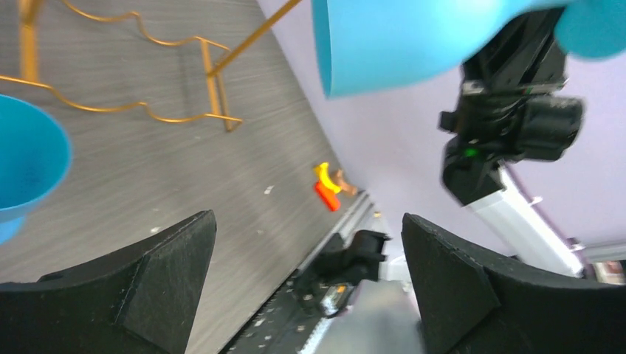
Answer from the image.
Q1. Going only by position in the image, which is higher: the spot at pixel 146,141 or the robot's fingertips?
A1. the spot at pixel 146,141

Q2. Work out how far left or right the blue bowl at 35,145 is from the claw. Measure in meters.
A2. left by 0.219 meters

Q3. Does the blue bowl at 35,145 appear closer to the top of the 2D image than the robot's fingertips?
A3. yes

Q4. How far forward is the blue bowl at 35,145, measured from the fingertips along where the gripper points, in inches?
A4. 4.0 inches

